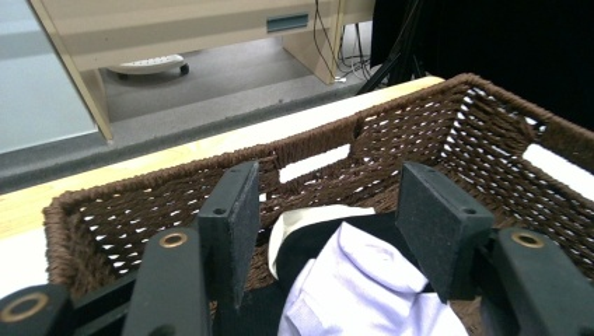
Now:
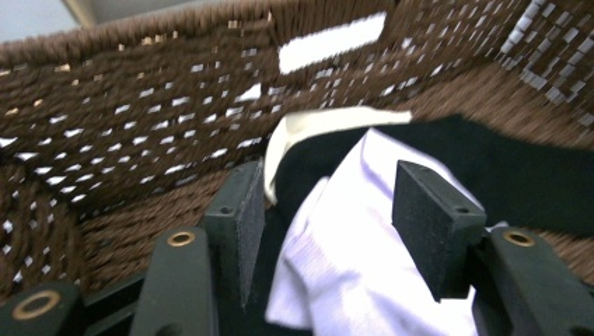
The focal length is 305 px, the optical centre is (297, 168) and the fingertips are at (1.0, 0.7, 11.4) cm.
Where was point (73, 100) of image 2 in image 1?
[147, 208]
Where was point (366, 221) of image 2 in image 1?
[344, 289]
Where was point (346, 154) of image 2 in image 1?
[329, 238]
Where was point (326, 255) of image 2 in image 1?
[314, 314]
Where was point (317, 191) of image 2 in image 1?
[307, 267]
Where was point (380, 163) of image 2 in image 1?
[352, 244]
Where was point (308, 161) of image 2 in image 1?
[301, 245]
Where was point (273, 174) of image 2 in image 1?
[275, 256]
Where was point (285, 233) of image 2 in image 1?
[285, 300]
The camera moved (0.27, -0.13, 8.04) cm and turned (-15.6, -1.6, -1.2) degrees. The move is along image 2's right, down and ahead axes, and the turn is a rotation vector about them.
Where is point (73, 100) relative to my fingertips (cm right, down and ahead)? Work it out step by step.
In image 1: (147, 208)
Lens distortion: small
Without the rotation = (147, 208) rotated by (15.6, 1.6, 1.2) degrees = (157, 121)
Parallax in x = 157 - 73 = 84 px
Pixels from centre = 157 - 297 = -140 px
Depth = (focal length * move right - pixels from centre * move ahead) / parallax = (305 * 0.27 - (-140) * 8.04) / 84 = (82.35 - (-1125.6)) / 84 = 1207.95 / 84 = 14.4 cm
Right of the camera: about -10.7 cm
Down from the camera: about -3.3 cm
From the fingertips = (right, down, depth) - fingertips = (-10.7, -3.3, 14.4) - (1.0, 0.7, 11.4) = (-11.7, -4.0, 3.0) cm
If I closed now, would that point be between the fingertips? no
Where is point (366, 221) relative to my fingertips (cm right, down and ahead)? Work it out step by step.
In image 1: (344, 289)
Lens distortion: small
Without the rotation = (344, 289) rotated by (15.6, 1.6, 1.2) degrees = (348, 202)
Parallax in y = 202 - 221 = -19 px
Pixels from centre = 202 - 168 = 34 px
Depth = (focal length * move down - pixels from centre * move ahead) / parallax = (305 * (-0.13) - 34 * 8.04) / (-19) = (-39.65 - 273.36) / (-19) = -313.01 / (-19) = 16.5 cm
Right of the camera = (x - centre x) * depth / focal length = (366 - 297) * 16.5 / 305 = 3.7 cm
Down from the camera = (y - centre y) * depth / focal length = (221 - 168) * 16.5 / 305 = 2.9 cm
From the fingertips = (right, down, depth) - fingertips = (3.7, 2.9, 16.5) - (1.0, 0.7, 11.4) = (2.7, 2.2, 5.1) cm
If I closed now, would that point be between the fingertips? no
